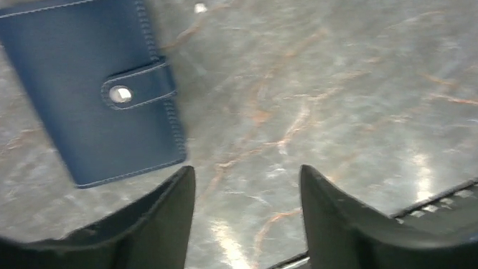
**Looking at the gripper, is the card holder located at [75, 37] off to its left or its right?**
left

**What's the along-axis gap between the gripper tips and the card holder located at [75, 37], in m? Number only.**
0.060

